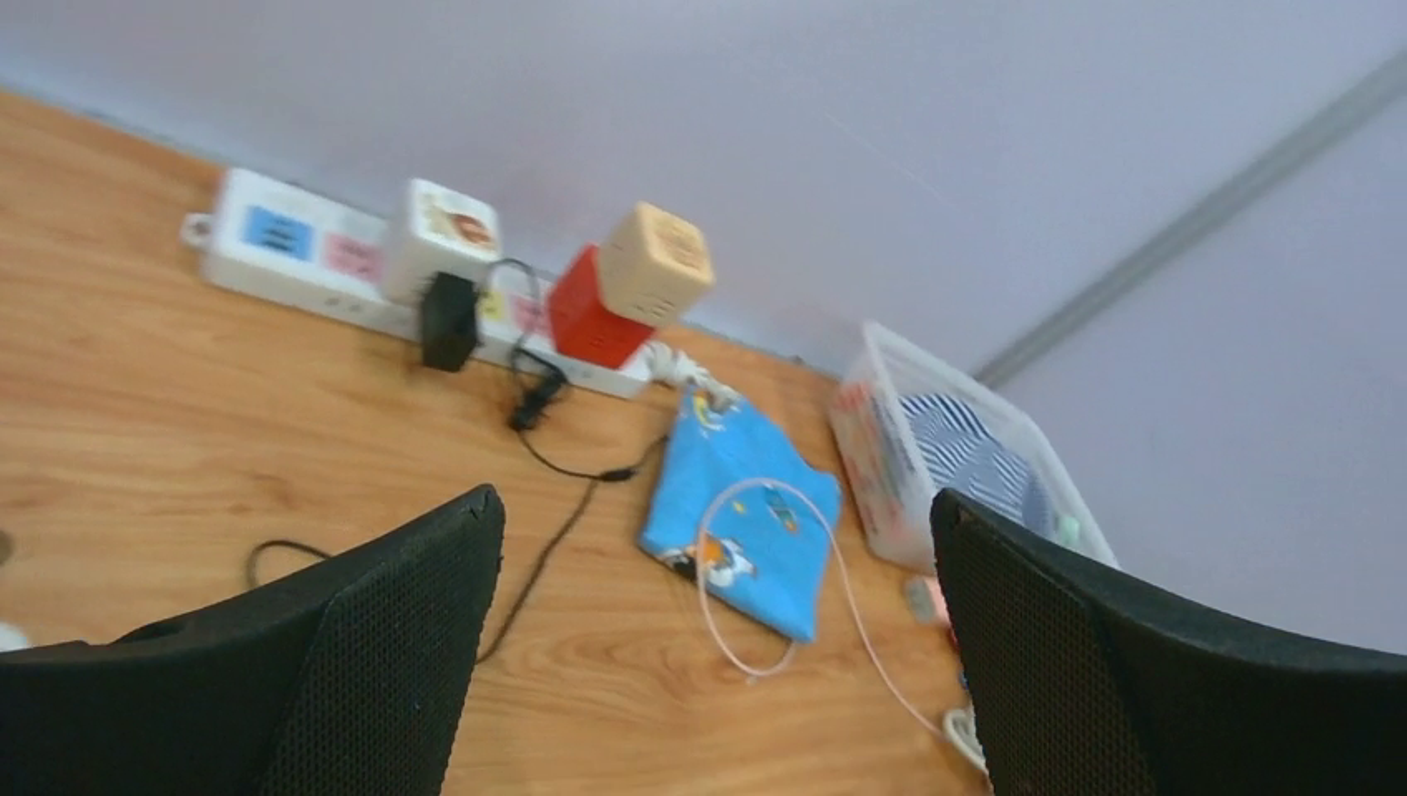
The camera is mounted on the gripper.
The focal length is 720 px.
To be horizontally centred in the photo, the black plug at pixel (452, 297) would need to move right.
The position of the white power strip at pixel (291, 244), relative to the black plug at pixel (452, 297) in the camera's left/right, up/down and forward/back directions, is 9.5 cm to the left, 3.1 cm up and 0.4 cm back.
